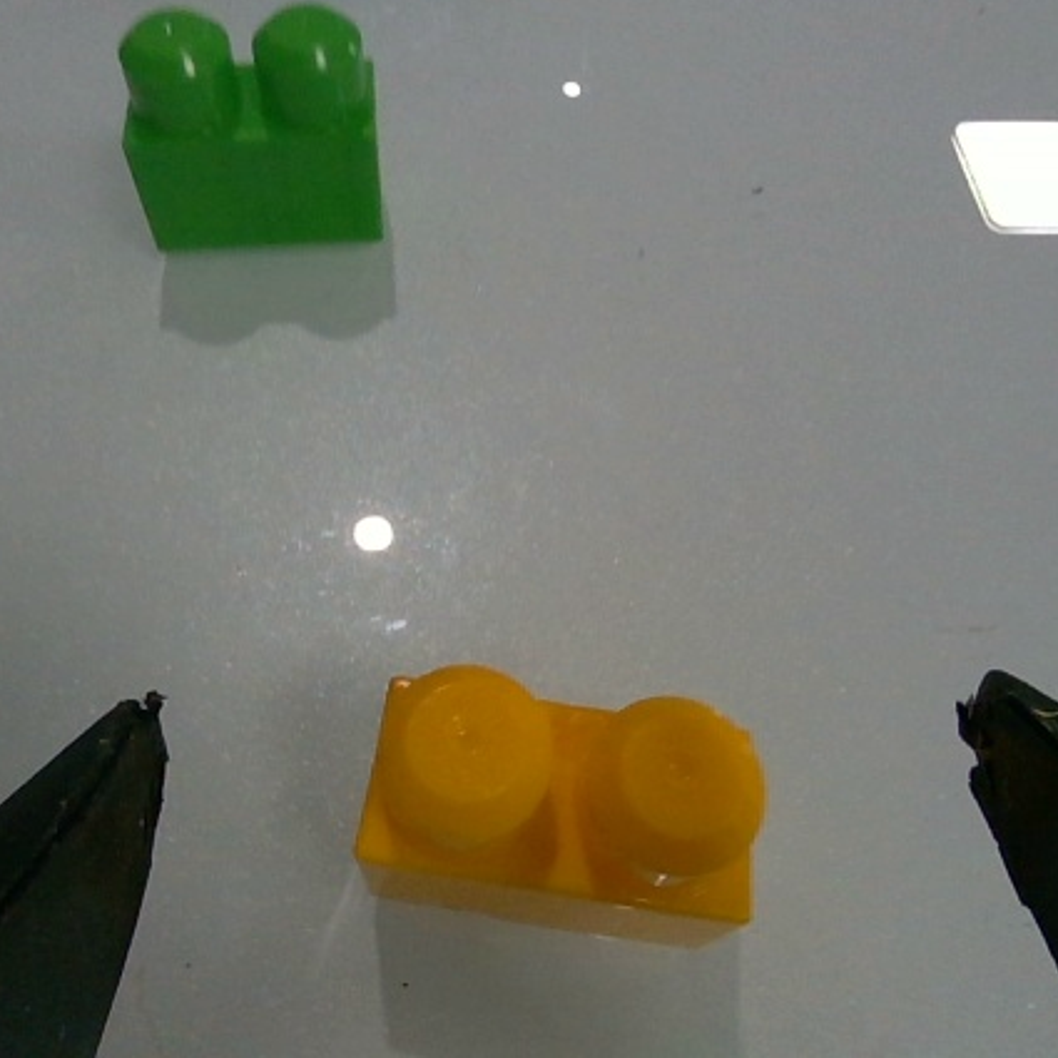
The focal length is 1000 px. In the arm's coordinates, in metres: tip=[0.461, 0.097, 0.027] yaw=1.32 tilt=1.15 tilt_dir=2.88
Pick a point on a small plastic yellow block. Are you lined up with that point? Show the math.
Small plastic yellow block: pixel (558, 805)
Spot straight below the gripper: (497, 834)
Offset right in the picture: about 0.010 m
Offset up in the picture: about 0.008 m
Picture right, in the arm's axes = (cos(yaw), sin(yaw)) = (cos(1.32), sin(1.32)) = (0.248, 0.969)
Picture up, in the arm's axes = (-sin(yaw), cos(yaw)) = (-0.969, 0.248)
Move = offset right * picture right + offset up * picture up = 0.010 * (0.248, 0.969) + 0.008 * (-0.969, 0.248) = (-0.005, 0.012) m
Target = tip + move = (0.461, 0.097) + (-0.005, 0.012) = (0.456, 0.109) m
Distance to move = sqrt((-0.005)^2 + 0.012^2) = 0.013 m
Lined up (within 0.02 m)? 0.013 < 0.02, so yes
